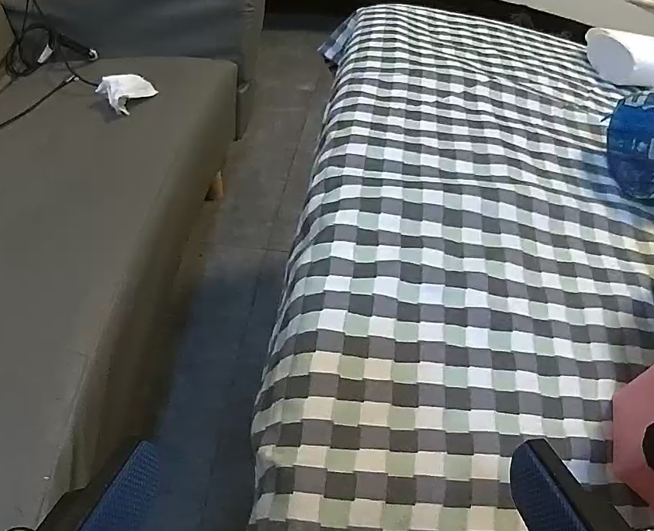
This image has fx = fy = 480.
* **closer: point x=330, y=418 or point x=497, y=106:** point x=330, y=418
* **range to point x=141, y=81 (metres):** 0.66
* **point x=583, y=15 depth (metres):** 1.25
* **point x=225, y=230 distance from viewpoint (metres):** 0.89
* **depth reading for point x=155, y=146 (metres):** 0.59
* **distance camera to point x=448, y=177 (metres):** 0.25
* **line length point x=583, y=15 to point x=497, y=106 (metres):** 1.38
